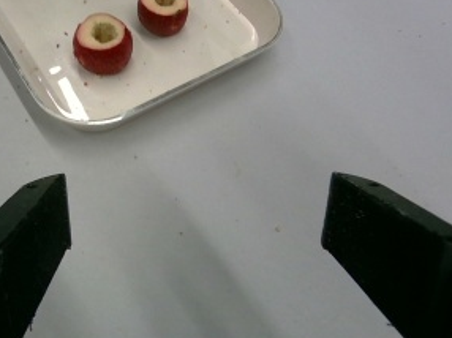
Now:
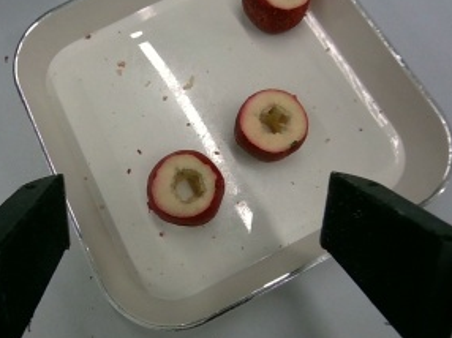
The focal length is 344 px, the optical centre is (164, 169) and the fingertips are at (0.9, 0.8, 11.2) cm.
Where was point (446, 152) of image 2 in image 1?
[277, 17]
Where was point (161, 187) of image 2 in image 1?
[85, 32]
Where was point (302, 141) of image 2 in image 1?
[185, 12]
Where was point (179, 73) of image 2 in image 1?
out of view
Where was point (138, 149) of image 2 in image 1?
[65, 32]
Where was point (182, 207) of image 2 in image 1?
[100, 44]
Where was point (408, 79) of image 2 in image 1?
out of view
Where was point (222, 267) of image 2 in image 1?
[135, 103]
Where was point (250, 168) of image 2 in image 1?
[151, 42]
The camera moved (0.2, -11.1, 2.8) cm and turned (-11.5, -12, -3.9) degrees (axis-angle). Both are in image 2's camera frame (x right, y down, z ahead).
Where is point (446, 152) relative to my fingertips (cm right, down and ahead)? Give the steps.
Match in image 1: (277, 17)
Lens distortion: small
Without the rotation = (277, 17) rotated by (11.5, 12, 3.9) degrees = (402, -86)
Shift in y = -86 - 152 = -238 px
Pixels from centre = -86 - 169 = -255 px
Depth = (focal length × move down - pixels from centre × move ahead) / shift = (344 × (-11.1) - (-255) × 2.8) / (-238) = (-3818.4 - (-714)) / (-238) = -3104.4 / (-238) = 13.0 cm
Right of the camera ≈ 10.8 cm
Down from the camera ≈ -0.7 cm
Offset = (right, down, depth) - fingertips = (10.8, -0.7, 13.0) - (0.9, 0.8, 11.2) = (9.9, -1.5, 1.8) cm
Between the fingers? no
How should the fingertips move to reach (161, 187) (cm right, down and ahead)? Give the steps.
Match in image 1: (85, 32)
Lens distortion: small
Without the rotation = (85, 32) rotated by (11.5, 12, 3.9) degrees = (167, -55)
Shift in y = -55 - 187 = -242 px
Pixels from centre = -55 - 169 = -224 px
Depth = (focal length × move down - pixels from centre × move ahead) / shift = (344 × (-11.1) - (-224) × 2.8) / (-242) = (-3818.4 - (-627.2)) / (-242) = -3191.2 / (-242) = 13.2 cm
Right of the camera = (x - centre x) × depth / focal length = (161 - 164) × 13.2 / 344 = -0.1 cm
Down from the camera = (y - centre y) × depth / focal length = (187 - 169) × 13.2 / 344 = 0.7 cm
Offset = (right, down, depth) - fingertips = (-0.1, 0.7, 13.2) - (0.9, 0.8, 11.2) = (-1.0, -0.1, 2.0) cm
Between the fingers? no
